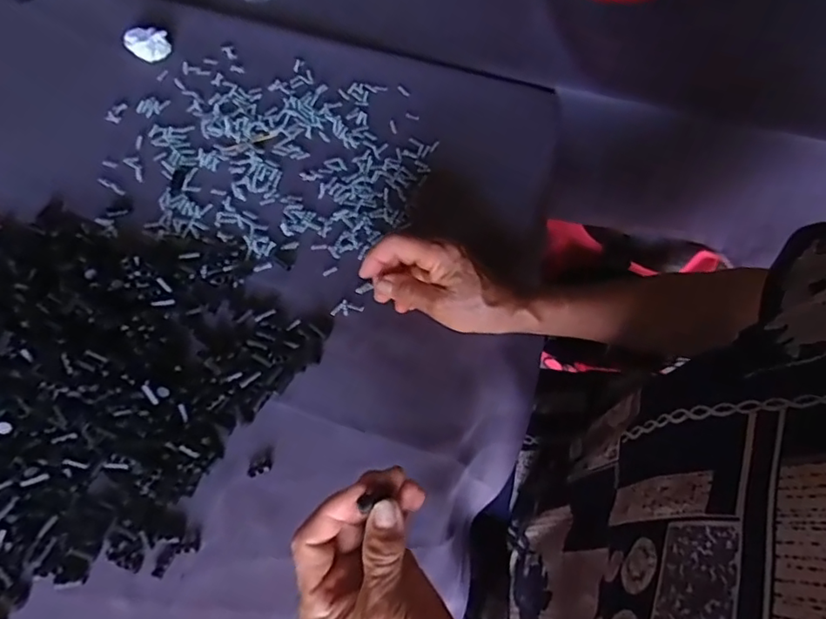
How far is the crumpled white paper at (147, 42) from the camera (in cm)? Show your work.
Opposite edges: (122, 44), (172, 45)
Real span ≈ 5.1 cm
Span in pixels = √((172 − 122)² + (45 − 44)²) = 50 px
Focal length ≈ 560 px
Distance = focal length × real span ÷ span in pixels = 560 × 5.1 ÷ 50 = 57.1 cm
